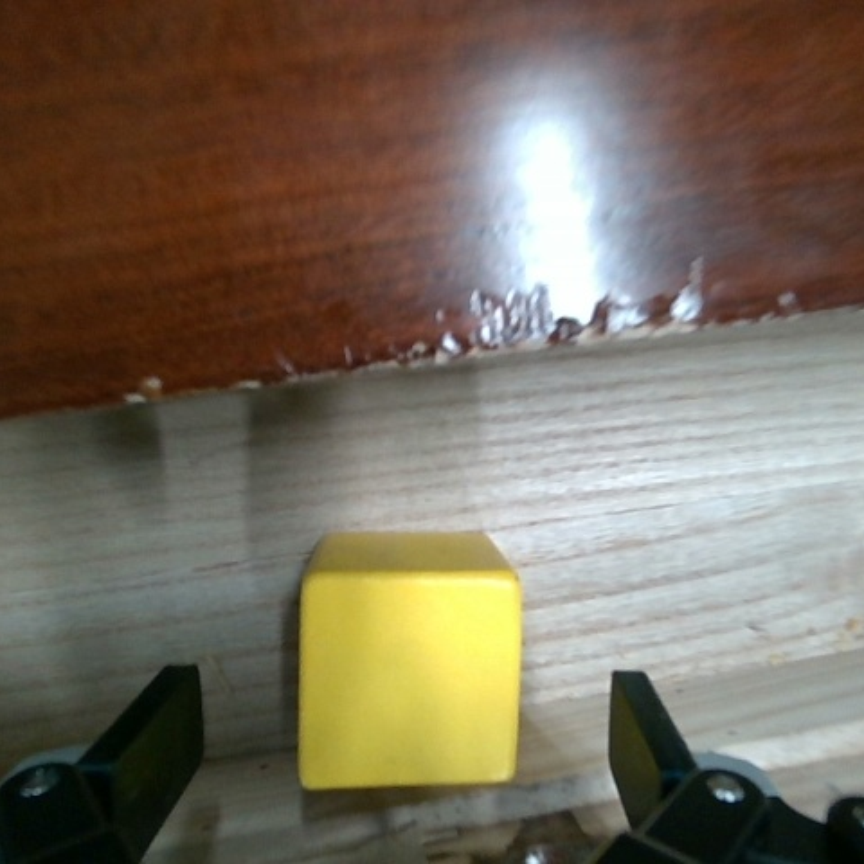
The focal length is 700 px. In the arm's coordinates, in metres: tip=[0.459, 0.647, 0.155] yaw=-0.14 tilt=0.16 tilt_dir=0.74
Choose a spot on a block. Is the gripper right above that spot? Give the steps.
Block: at (411, 657)
Going straight down, the gripper lands at: (412, 688)
Offset right in the picture: about 0.000 m
Offset up in the picture: about 0.010 m
Picture right, in the arm's axes = (cos(yaw), sin(yaw)) = (cos(-0.14), sin(-0.14)) = (0.990, -0.140)
Picture up, in the arm's axes = (-sin(yaw), cos(yaw)) = (0.140, 0.990)
Move = offset right * picture right + offset up * picture up = 0.000 * (0.990, -0.140) + 0.010 * (0.140, 0.990) = (0.001, 0.010) m
New position = tip + move = (0.459, 0.647) + (0.001, 0.010) = (0.460, 0.657) m
Distance to move = sqrt(0.001^2 + 0.010^2) = 0.010 m
Lined up (within 0.02 m)? 0.010 < 0.02, so yes
